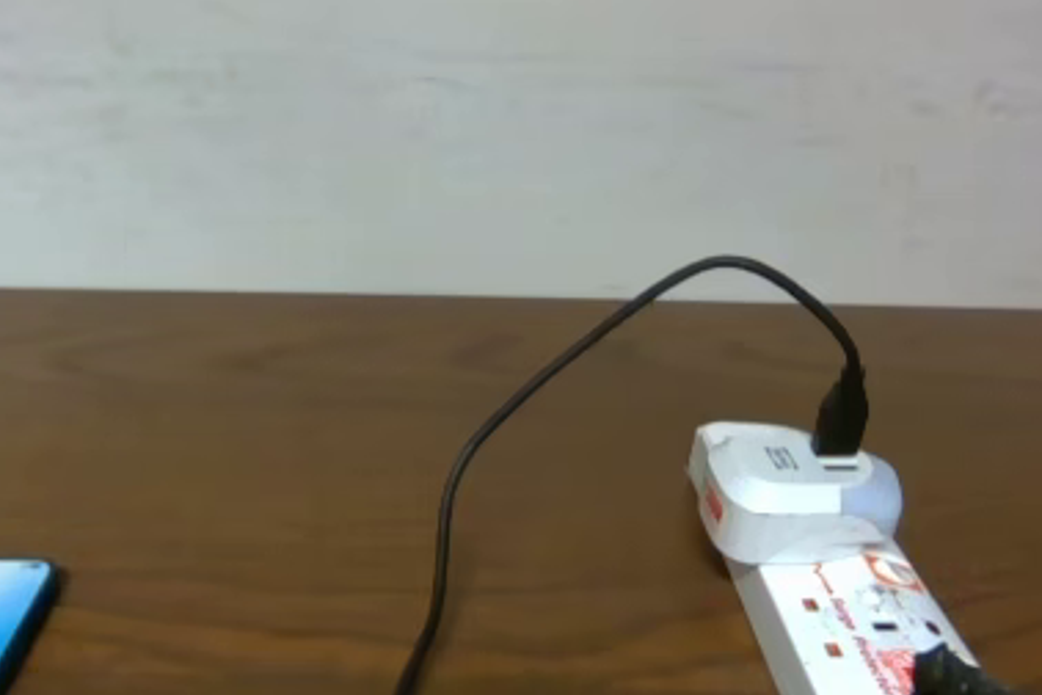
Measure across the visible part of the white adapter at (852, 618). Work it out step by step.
True span ≈ 6.2 cm
Endpoints: (764, 657), (924, 588)
Apparent span = sqrt((924 - 764)^2 + (657 - 588)^2) = 174 px
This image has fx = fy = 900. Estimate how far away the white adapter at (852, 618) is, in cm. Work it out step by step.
Depth = focal length * true span / apparent span = 900 * 6.2 / 174 = 32.1 cm
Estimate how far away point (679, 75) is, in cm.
53.0
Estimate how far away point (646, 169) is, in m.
0.56
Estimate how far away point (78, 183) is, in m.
0.58
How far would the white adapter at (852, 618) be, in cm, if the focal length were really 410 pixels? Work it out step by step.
Depth = focal length * true span / apparent span = 410 * 6.2 / 174 = 14.6 cm
